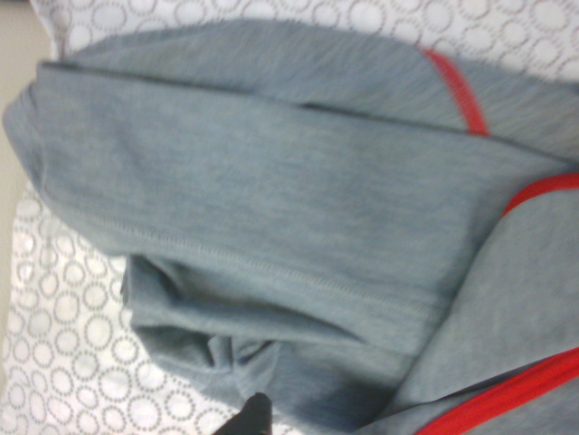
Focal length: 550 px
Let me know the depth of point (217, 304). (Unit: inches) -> approximately 9 in
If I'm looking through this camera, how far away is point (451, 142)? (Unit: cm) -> approximately 23 cm
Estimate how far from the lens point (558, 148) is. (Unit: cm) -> approximately 23 cm
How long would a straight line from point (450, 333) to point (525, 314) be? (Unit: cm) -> approximately 3 cm
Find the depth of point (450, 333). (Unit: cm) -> approximately 22 cm
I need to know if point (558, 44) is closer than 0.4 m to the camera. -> yes
